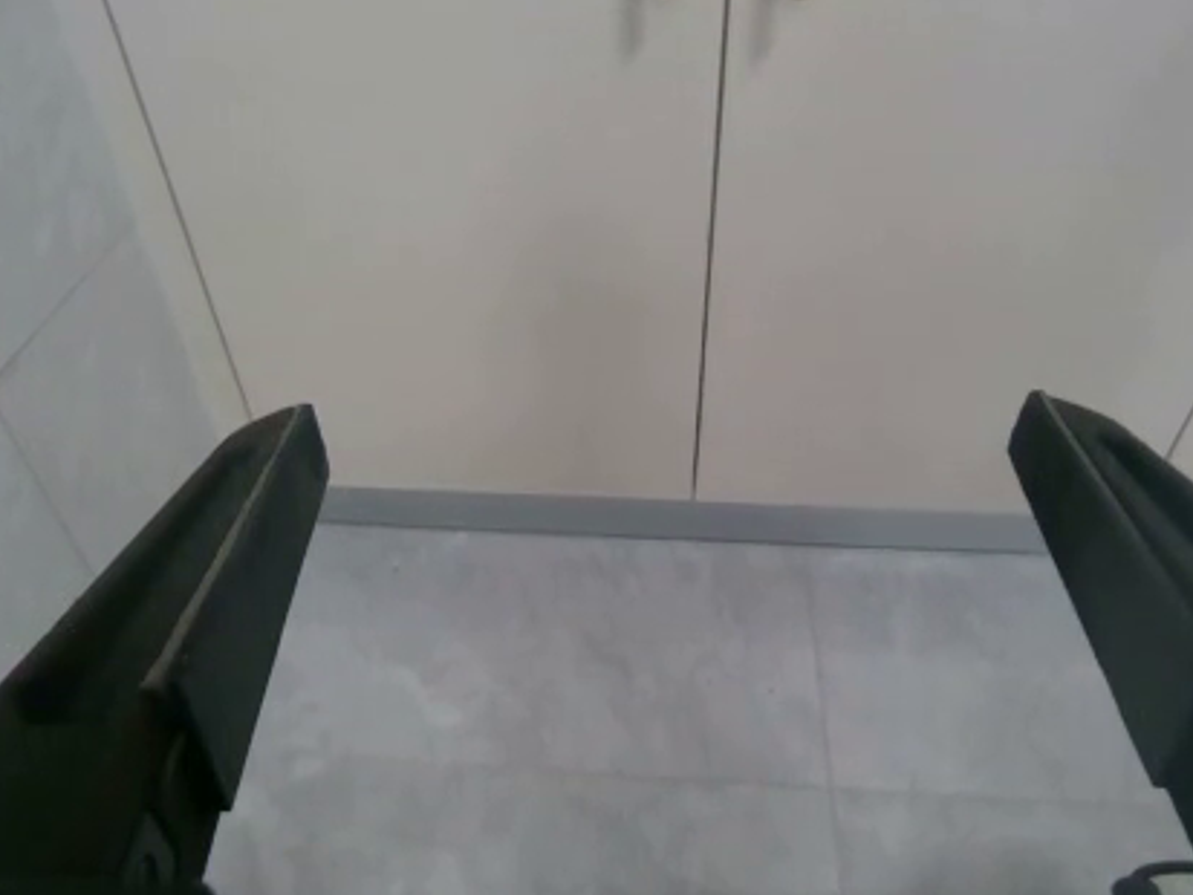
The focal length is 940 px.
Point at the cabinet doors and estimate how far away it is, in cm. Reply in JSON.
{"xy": [550, 203], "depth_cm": 67.6}
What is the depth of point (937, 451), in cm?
82.7
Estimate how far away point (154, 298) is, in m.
0.734
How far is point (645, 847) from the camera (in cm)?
74.5
